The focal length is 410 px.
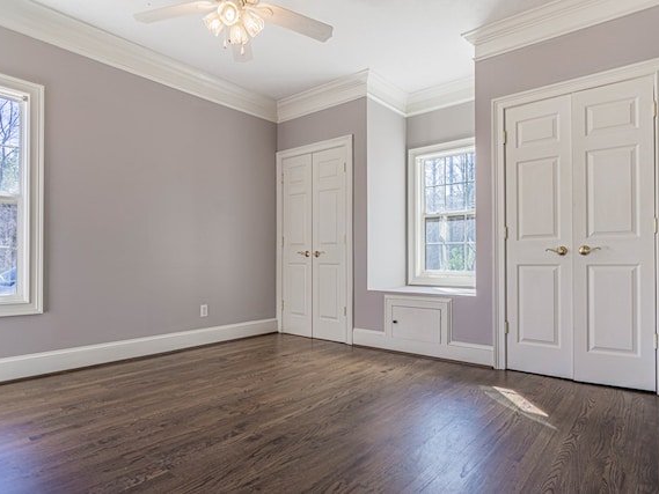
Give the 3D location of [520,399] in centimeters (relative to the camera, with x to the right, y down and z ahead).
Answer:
(120, 96, 258)

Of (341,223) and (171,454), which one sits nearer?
(171,454)

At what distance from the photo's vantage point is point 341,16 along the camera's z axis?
3.26 meters

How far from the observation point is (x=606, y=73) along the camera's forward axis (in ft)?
9.44

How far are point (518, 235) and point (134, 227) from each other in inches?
130

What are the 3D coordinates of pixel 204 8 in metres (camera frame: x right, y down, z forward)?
(-0.76, -1.45, 2.53)

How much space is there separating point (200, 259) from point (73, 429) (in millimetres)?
2266

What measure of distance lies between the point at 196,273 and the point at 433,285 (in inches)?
99.8

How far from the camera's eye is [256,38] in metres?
3.60

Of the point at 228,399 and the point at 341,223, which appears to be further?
the point at 341,223

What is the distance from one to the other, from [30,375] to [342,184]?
318 cm

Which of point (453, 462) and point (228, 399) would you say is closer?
point (453, 462)

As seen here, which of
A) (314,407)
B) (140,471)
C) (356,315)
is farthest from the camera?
(356,315)

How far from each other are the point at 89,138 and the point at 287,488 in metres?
3.20

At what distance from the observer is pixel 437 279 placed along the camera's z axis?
4.54 meters

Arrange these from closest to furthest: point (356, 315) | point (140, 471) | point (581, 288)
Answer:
1. point (140, 471)
2. point (581, 288)
3. point (356, 315)

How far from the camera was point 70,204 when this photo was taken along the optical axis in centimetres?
336

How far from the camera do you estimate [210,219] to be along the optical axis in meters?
4.40

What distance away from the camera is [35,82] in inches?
126

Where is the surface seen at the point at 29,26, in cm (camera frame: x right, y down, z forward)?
(-224, -166, 315)

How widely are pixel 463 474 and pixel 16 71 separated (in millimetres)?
3915

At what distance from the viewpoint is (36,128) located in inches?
126

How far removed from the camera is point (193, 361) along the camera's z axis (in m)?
3.64
